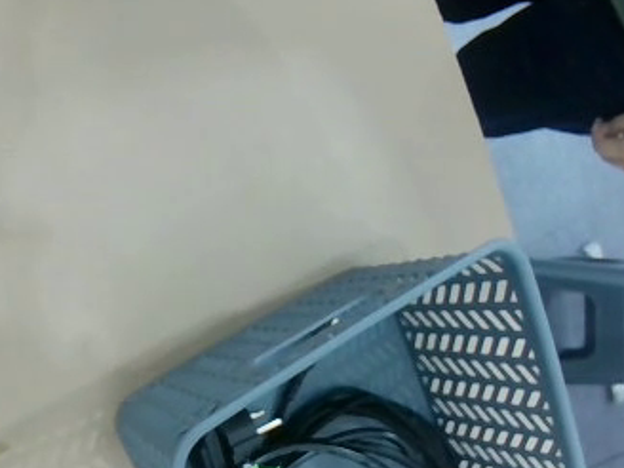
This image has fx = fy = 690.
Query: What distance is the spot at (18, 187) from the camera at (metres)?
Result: around 0.374 m
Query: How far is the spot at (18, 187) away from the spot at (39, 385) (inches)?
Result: around 4.5 in
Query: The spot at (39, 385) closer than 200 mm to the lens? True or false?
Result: false
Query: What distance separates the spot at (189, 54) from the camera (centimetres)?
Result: around 39.2 cm
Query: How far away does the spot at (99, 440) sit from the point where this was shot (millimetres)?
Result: around 360 mm
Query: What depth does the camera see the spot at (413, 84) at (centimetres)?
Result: around 40.2 cm
